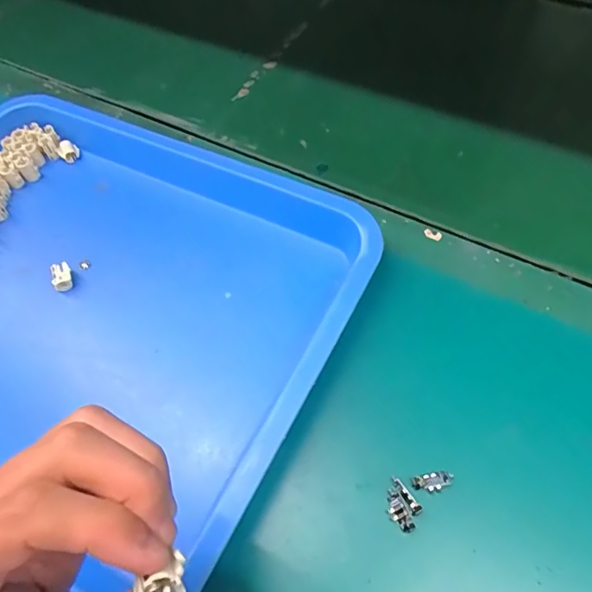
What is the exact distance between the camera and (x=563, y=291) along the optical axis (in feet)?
1.303

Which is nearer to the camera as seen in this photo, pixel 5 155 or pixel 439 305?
pixel 439 305

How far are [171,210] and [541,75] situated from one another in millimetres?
673

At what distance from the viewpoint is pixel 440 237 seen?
17.12 inches

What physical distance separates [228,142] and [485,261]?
0.288 meters

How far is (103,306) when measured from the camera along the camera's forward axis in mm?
421

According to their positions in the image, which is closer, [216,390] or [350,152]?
[216,390]

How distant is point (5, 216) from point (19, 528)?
1.382 ft

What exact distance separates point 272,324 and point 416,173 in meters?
0.204

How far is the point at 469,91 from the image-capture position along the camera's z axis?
0.792m

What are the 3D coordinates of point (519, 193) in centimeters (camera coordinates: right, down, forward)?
(20.8, -9.5, 46.3)

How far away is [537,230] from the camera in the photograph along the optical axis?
437 mm

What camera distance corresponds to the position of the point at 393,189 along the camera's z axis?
18.68 inches

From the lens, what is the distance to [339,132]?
50.9 centimetres

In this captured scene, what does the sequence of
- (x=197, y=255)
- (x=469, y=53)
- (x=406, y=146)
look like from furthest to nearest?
(x=469, y=53), (x=406, y=146), (x=197, y=255)

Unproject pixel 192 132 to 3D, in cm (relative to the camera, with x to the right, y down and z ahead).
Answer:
(-11.5, -18.2, 55.2)

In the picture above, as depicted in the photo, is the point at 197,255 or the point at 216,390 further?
the point at 197,255

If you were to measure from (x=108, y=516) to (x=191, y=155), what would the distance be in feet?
1.246

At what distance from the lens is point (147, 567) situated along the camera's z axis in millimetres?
154

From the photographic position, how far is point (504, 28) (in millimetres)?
730

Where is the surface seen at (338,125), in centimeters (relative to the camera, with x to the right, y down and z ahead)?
(4.4, -17.6, 51.2)

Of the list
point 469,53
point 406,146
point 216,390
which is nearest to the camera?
point 216,390

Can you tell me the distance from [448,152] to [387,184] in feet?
0.229
